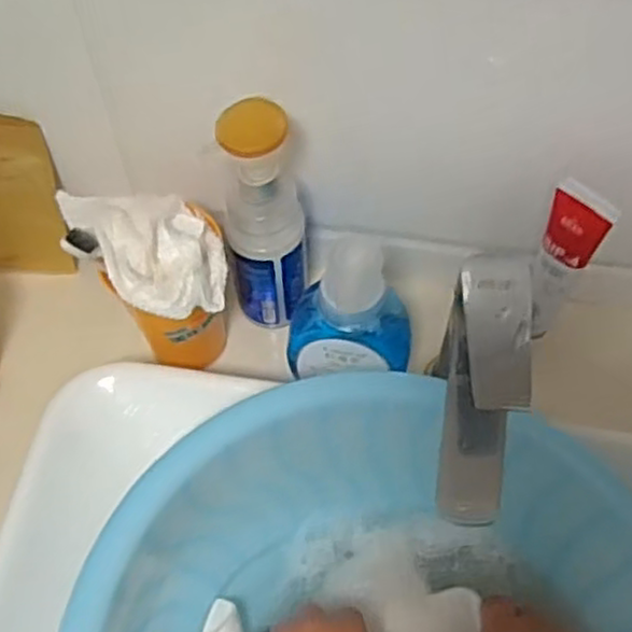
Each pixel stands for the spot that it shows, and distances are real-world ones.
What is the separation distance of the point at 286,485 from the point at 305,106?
0.950ft

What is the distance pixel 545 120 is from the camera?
1.924 feet

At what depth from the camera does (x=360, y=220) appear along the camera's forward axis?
64.0 centimetres

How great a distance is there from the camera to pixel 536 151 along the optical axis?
1.963ft

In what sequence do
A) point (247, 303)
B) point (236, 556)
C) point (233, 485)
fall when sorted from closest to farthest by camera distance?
1. point (233, 485)
2. point (236, 556)
3. point (247, 303)

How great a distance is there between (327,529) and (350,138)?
0.985 ft

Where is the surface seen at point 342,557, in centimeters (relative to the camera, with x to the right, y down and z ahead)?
(1.8, 17.3, 53.9)

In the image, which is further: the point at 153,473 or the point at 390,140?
the point at 390,140

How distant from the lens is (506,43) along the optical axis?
57.0 centimetres

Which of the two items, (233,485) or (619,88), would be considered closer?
(233,485)

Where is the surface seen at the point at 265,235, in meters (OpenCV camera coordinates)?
(-0.037, -0.056, 0.554)

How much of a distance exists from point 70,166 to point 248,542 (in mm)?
323

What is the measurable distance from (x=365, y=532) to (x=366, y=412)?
11.4 cm

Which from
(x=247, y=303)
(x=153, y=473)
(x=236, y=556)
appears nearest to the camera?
(x=153, y=473)

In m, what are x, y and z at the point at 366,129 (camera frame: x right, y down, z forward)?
(0.037, -0.142, 0.613)

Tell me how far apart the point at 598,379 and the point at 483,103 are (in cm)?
24.4

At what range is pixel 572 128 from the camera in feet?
1.913

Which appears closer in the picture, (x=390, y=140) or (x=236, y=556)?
(x=236, y=556)

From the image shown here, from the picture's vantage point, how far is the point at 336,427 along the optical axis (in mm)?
487

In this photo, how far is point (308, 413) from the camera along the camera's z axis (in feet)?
1.546

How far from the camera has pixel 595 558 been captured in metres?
0.495

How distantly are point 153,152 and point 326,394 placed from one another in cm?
25.0

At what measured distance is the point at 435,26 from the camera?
1.883ft
